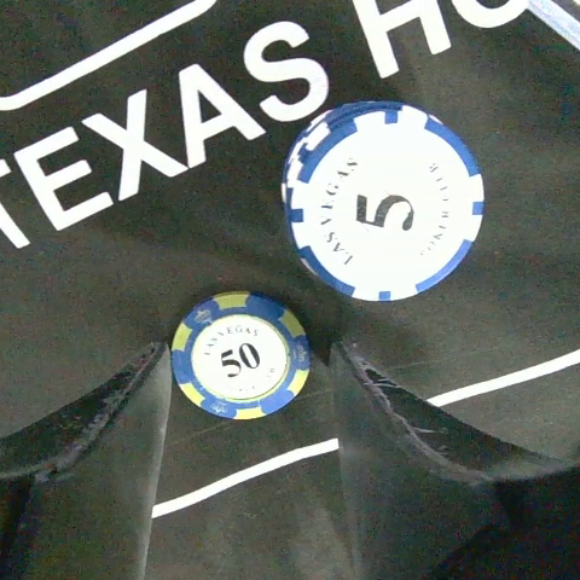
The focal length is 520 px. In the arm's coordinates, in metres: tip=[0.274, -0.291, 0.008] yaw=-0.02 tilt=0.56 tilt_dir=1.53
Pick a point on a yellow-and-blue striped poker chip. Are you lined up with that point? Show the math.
Yellow-and-blue striped poker chip: at (239, 347)
Going straight down, the gripper lands at: (251, 352)
Gap right in the picture ≈ -0.004 m
Gap up in the picture ≈ 0.002 m
Picture right, in the arm's axes = (cos(yaw), sin(yaw)) = (cos(-0.02), sin(-0.02)) = (1.000, -0.020)
Picture up, in the arm's axes = (-sin(yaw), cos(yaw)) = (0.020, 1.000)
Move = gap right · picture right + gap up · picture up = -0.004 · (1.000, -0.020) + 0.002 · (0.020, 1.000) = (-0.004, 0.002) m
Goal = tip + move = (0.274, -0.291) + (-0.004, 0.002) = (0.270, -0.289) m
Distance to move = √((-0.004)² + 0.002²) = 0.004 m
Lined up (within 0.02 m)? 0.004 < 0.02, so yes
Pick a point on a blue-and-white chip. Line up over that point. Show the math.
Blue-and-white chip: at (382, 192)
Going straight down, the gripper lands at: (251, 352)
Gap right in the picture ≈ 0.027 m
Gap up in the picture ≈ 0.050 m
Picture right, in the arm's axes = (cos(yaw), sin(yaw)) = (cos(-0.02), sin(-0.02)) = (1.000, -0.020)
Picture up, in the arm's axes = (-sin(yaw), cos(yaw)) = (0.020, 1.000)
Move = gap right · picture right + gap up · picture up = 0.027 · (1.000, -0.020) + 0.050 · (0.020, 1.000) = (0.028, 0.049) m
Goal = tip + move = (0.274, -0.291) + (0.028, 0.049) = (0.302, -0.242) m
Distance to move = √(0.028² + 0.049²) = 0.056 m
Lined up already (within 0.02 m)? 0.056 ≥ 0.02, so no
